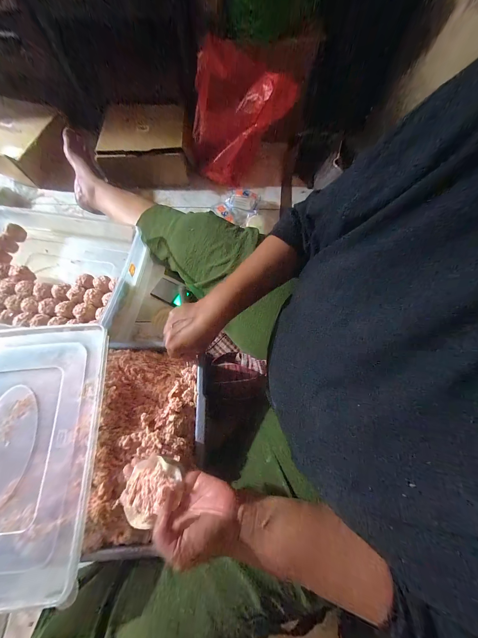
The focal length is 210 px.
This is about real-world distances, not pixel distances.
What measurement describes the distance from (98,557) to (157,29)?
41.84 inches

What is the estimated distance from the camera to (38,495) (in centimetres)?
30.2

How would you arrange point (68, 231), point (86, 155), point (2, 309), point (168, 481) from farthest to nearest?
point (86, 155), point (68, 231), point (2, 309), point (168, 481)

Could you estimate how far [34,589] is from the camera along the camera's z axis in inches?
10.15

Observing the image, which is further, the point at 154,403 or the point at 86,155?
the point at 86,155

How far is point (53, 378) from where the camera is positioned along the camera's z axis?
1.165 ft

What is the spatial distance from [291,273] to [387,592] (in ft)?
1.24

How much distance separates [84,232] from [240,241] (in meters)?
0.41

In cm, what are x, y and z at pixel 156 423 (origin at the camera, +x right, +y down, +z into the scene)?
(-13.4, 17.0, 34.1)

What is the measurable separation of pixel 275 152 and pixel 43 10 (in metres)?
0.71

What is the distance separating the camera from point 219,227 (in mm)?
474

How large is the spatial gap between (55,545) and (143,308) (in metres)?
0.43

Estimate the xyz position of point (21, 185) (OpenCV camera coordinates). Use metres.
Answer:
(-0.669, -0.409, 0.644)

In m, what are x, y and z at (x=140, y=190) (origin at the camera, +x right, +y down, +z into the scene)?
(-0.338, -0.439, 0.719)

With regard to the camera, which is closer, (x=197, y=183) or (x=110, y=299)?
(x=110, y=299)

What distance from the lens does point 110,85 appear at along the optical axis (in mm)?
724

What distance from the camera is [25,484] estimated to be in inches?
12.00

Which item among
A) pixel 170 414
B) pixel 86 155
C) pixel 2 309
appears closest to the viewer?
pixel 170 414

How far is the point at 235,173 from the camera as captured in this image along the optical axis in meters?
0.73

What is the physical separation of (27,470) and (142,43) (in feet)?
3.31

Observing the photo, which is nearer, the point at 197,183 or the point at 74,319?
the point at 74,319

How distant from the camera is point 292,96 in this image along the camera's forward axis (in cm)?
53.1

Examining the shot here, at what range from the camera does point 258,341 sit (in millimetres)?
467
